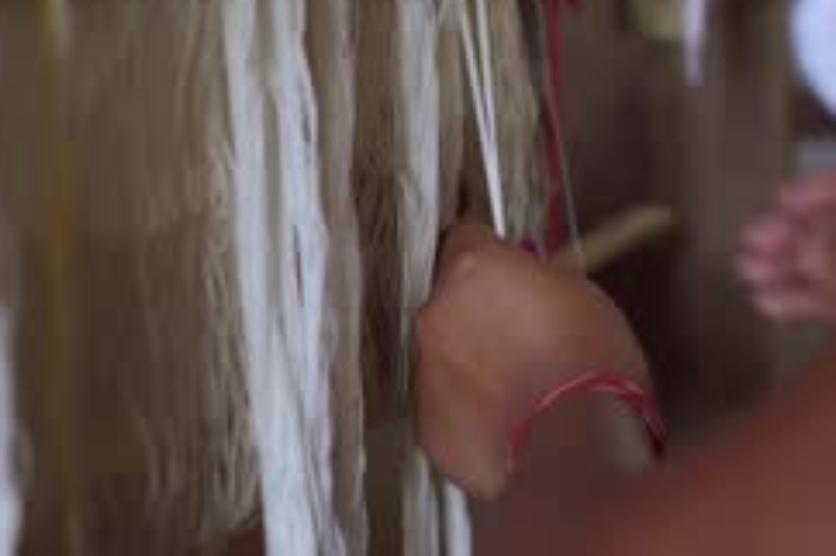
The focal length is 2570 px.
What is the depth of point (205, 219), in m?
0.971
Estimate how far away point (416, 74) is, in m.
1.053
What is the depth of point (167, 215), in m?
0.952
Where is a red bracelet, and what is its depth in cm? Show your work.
Pixel: (592, 388)
Opposite edges: (509, 433), (654, 405)
Apparent span = √((654 - 509)² + (433 - 405)²) = 148 px
True span ≈ 5.8 cm
Depth = focal length × true span / apparent span = 2570 × 5.8 / 148 = 100.7 cm
